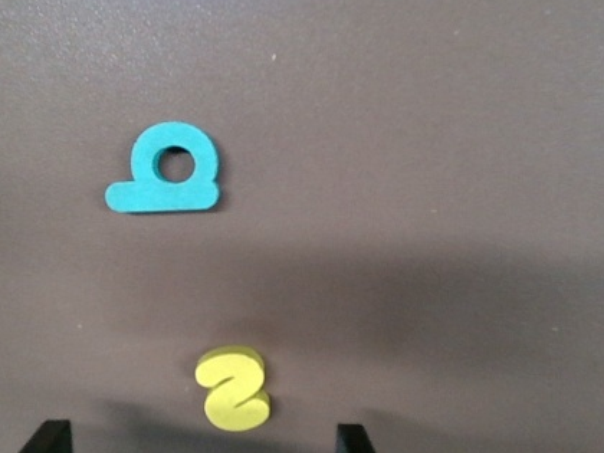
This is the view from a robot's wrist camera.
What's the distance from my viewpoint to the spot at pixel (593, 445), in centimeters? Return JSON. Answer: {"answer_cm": 17.6}
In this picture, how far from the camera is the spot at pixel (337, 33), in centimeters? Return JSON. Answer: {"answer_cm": 15.7}
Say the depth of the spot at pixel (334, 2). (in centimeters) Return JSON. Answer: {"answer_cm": 15.5}
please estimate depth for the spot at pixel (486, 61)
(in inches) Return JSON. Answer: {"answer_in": 6.3}
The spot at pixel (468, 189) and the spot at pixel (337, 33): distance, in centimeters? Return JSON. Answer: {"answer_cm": 5.7}
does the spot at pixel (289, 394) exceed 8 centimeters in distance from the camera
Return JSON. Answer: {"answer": true}
